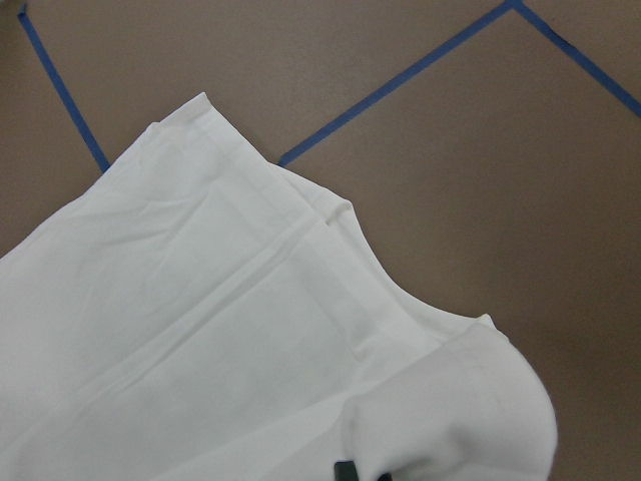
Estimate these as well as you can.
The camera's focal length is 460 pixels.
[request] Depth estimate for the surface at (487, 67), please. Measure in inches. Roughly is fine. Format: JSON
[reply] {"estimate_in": 16}
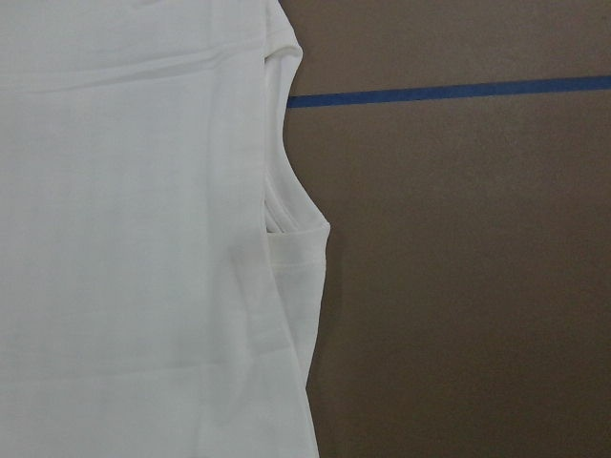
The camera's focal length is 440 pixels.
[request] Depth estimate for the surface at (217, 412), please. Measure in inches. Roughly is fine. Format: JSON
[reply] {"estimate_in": 10}
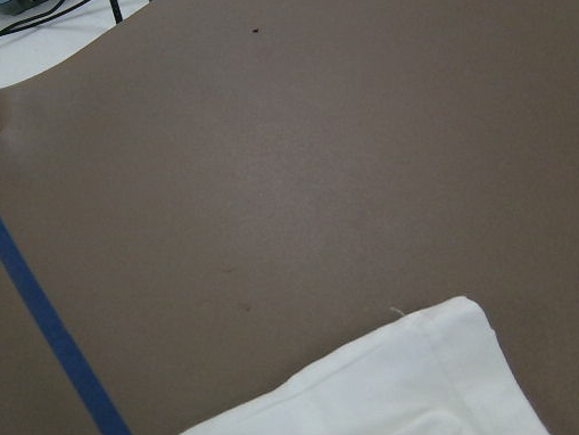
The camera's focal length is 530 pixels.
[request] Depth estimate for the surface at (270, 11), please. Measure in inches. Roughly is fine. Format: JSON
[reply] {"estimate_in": 13}
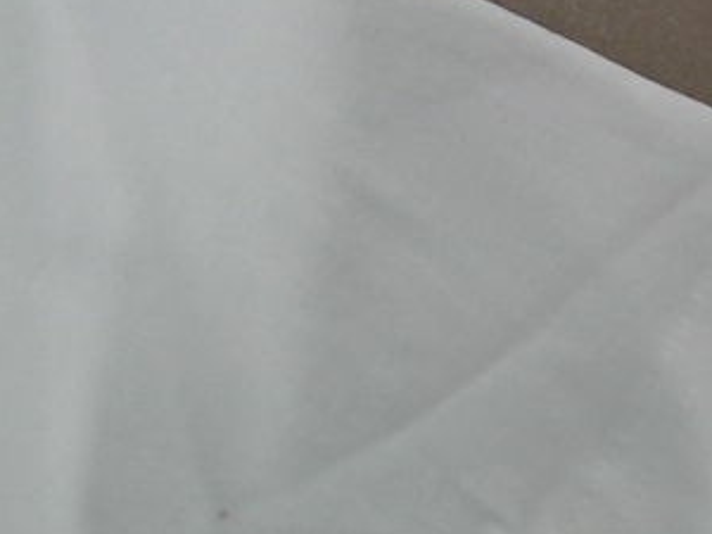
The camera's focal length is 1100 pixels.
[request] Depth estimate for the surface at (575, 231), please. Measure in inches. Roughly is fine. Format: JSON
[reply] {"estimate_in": 7}
